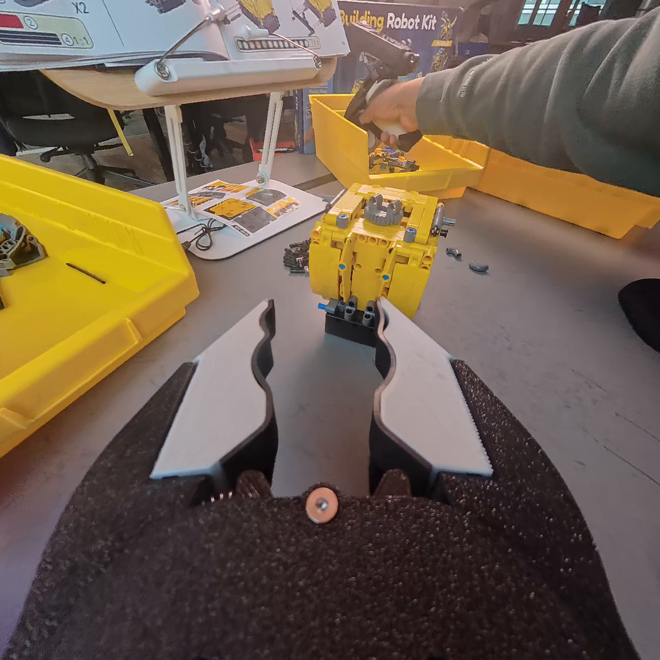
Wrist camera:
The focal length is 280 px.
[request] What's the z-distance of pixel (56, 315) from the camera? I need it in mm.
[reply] 256
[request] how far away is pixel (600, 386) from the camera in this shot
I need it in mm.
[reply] 232
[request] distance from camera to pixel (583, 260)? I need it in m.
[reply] 0.363
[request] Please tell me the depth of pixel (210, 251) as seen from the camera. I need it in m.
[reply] 0.337
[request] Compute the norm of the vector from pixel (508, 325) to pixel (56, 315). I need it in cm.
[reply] 43.2
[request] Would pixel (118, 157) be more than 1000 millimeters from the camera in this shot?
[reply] Yes
